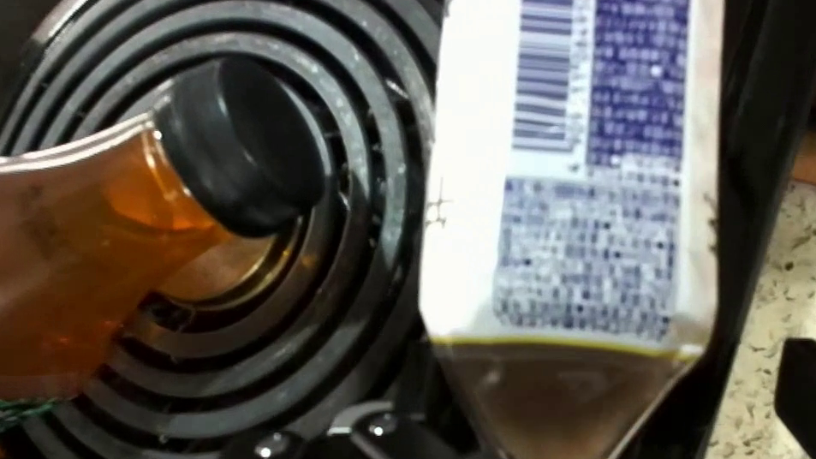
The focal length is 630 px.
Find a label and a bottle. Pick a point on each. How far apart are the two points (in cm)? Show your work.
Label: at (571, 260), depth: about 11.3 cm
Bottle: at (80, 217), depth: about 14.6 cm
Difference across the image: about 11.1 cm
Depth difference = 14.6 - 11.3 = 3.3 cm
Straight-line distance = sqrt(difference across the image^2 + depth difference^2) = sqrt(11.1^2 + 3.3^2) = 11.6 cm
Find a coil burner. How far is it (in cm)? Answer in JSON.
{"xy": [266, 340], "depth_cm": 18.7}
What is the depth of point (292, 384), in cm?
18.0
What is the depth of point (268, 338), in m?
0.187
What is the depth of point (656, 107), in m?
0.118
